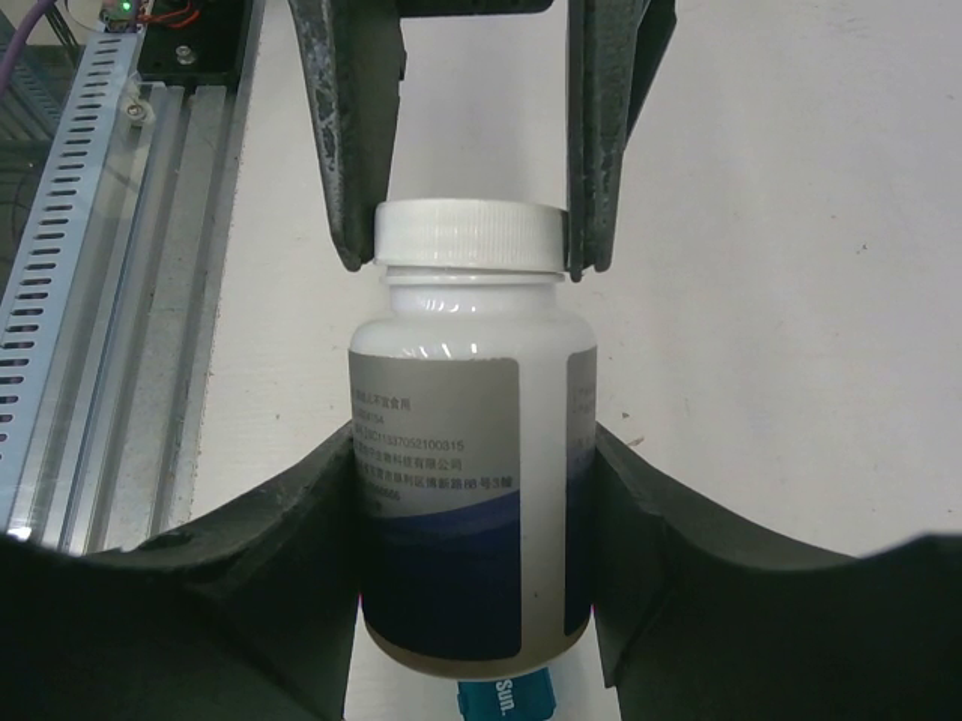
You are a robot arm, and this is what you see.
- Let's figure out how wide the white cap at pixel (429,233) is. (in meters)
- 0.01 m
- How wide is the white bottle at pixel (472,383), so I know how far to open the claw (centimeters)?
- Looks like 5 cm.
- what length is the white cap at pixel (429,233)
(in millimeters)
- close to 34 mm
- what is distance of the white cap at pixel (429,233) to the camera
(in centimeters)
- 10 cm or so.
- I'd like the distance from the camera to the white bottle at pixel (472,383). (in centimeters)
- 10 cm or so.
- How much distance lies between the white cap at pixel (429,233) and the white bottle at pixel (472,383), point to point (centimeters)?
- Somewhere around 3 cm.
